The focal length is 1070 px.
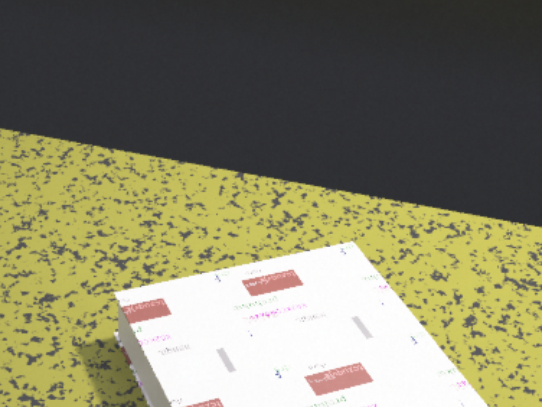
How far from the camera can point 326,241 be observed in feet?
1.960

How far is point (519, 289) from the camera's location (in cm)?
58.0

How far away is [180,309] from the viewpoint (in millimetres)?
499

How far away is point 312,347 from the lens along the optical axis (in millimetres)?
488

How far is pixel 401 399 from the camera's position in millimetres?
467

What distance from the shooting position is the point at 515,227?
62.5 cm
